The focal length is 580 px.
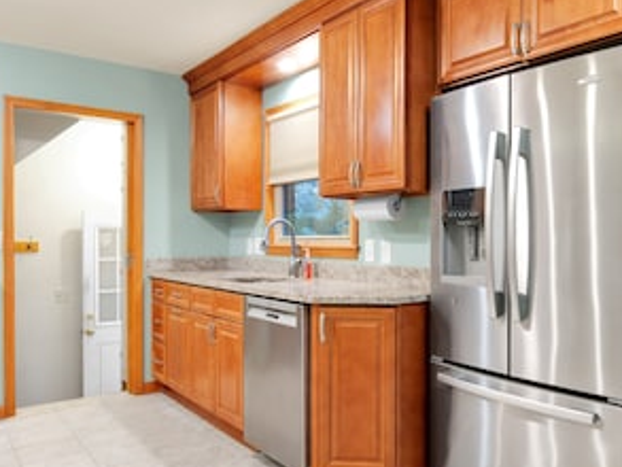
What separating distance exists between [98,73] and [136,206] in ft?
3.36

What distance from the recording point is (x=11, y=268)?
4.25m

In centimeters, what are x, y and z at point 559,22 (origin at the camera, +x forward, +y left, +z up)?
(206, -94, 79)

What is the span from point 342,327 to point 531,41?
1.46 m

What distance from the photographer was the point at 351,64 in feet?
9.78

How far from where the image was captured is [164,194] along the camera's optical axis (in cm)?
481

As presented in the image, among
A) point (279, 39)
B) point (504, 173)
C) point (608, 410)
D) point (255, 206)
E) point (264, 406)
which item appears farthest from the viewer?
point (255, 206)

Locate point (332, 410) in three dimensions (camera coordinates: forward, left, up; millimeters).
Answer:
(2651, -114, -818)

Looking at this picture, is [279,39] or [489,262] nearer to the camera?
[489,262]

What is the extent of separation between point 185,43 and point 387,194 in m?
2.00

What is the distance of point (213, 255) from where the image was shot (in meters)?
5.01

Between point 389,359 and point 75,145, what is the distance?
4409 millimetres

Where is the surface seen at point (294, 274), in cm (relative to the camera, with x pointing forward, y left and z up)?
(394, 9, -28)

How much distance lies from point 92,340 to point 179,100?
2.36m

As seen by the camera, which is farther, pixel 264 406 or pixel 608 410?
pixel 264 406

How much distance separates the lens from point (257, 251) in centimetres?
469

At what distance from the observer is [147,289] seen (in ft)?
15.5

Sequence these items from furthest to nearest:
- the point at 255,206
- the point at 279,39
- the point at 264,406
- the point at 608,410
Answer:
the point at 255,206, the point at 279,39, the point at 264,406, the point at 608,410

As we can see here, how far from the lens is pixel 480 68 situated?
2.41 m

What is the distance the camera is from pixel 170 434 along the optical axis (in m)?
3.70

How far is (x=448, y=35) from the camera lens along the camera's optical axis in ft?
8.44

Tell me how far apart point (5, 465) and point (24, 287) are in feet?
8.35

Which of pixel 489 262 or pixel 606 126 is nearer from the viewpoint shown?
pixel 606 126
